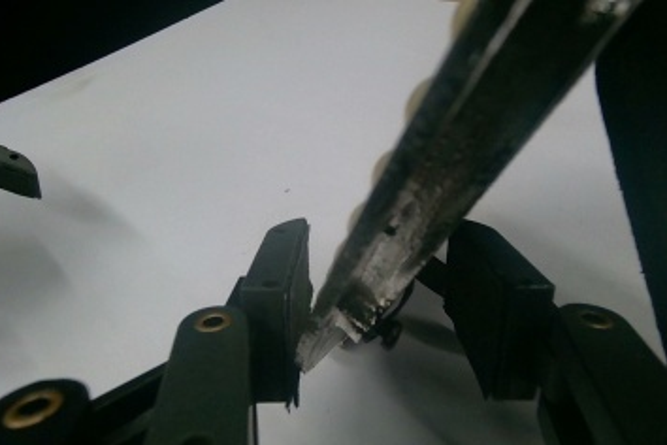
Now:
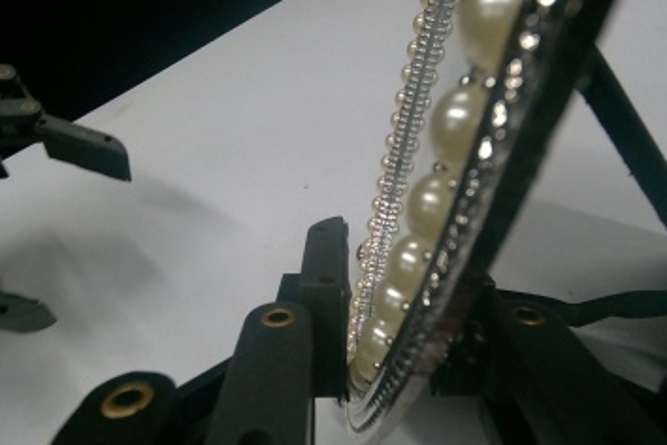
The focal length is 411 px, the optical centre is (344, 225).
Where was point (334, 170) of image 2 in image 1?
[317, 175]
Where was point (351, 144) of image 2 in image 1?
[334, 148]
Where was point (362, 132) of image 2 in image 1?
[346, 137]
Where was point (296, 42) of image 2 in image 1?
[278, 31]
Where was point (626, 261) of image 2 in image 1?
[600, 292]
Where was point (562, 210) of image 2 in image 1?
[542, 236]
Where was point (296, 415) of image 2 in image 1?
on the gripper
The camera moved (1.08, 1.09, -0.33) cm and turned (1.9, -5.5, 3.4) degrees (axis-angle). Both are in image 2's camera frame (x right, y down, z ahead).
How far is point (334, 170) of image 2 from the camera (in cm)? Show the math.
In image 1: (317, 175)
Lens distortion: small
Without the rotation = (317, 175) rotated by (-1.9, 5.5, -3.4) degrees = (354, 189)
Shift in x = 354 − 334 = 20 px
Pixels from centre = 354 − 344 = 10 px
Depth = (focal length × move right − pixels from centre × move ahead) ÷ shift = (411 × 1.08 − 10 × (-0.33)) ÷ 20 = (443.88 − (-3.3)) ÷ 20 = 447.18 ÷ 20 = 22.4 cm
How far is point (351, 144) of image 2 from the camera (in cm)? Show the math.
In image 1: (334, 148)
Lens distortion: small
Without the rotation = (334, 148) rotated by (-1.9, 5.5, -3.4) degrees = (369, 161)
Shift in x = 369 − 351 = 18 px
Pixels from centre = 369 − 344 = 25 px
Depth = (focal length × move right − pixels from centre × move ahead) ÷ shift = (411 × 1.08 − 25 × (-0.33)) ÷ 18 = (443.88 − (-8.25)) ÷ 18 = 452.13 ÷ 18 = 25.1 cm
